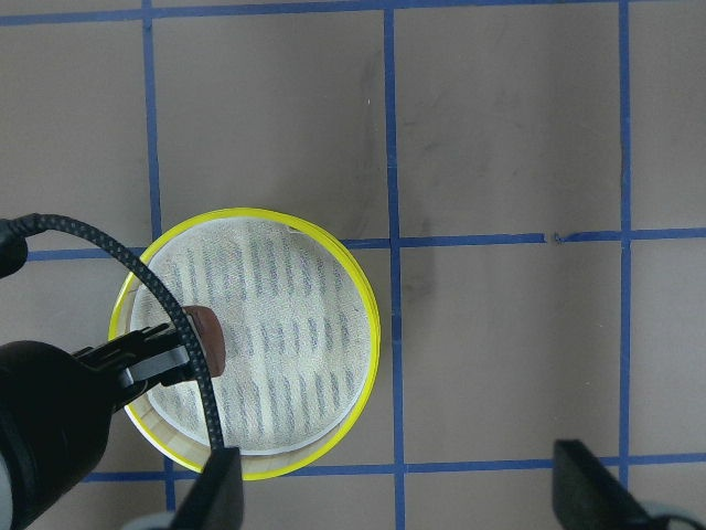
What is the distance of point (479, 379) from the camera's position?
53.4cm

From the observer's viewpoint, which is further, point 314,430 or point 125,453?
point 125,453

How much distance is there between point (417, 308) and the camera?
1.736 ft

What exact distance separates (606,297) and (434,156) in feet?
0.757

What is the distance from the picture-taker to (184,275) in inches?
17.35

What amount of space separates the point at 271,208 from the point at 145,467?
1.006ft

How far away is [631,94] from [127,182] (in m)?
0.521

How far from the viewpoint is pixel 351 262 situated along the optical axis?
40.9cm

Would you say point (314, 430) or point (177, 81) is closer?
point (314, 430)

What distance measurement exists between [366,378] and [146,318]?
0.195m

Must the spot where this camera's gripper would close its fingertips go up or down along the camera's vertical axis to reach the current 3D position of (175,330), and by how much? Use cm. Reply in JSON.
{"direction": "up", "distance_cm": 2.1}

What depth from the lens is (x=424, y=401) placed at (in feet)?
1.756

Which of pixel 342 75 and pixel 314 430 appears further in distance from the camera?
pixel 342 75

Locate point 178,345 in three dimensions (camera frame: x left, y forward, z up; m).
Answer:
(0.101, 0.284, -0.046)

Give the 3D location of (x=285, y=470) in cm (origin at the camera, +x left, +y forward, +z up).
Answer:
(6.2, 42.7, -17.5)

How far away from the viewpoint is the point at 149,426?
430 millimetres

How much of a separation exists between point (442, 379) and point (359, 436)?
0.352 feet

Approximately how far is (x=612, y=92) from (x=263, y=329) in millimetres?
417

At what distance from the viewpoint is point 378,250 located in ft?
1.723

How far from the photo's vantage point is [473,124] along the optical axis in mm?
517

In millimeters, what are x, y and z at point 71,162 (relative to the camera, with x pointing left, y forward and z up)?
(295, 520, 101)

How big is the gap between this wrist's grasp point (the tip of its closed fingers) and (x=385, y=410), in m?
0.389

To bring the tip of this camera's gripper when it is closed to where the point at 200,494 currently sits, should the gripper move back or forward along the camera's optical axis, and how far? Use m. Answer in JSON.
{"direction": "back", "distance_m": 0.041}

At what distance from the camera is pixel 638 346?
53.1 centimetres

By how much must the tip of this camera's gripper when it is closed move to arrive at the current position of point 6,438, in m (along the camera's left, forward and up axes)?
(0.151, 0.040, -0.010)
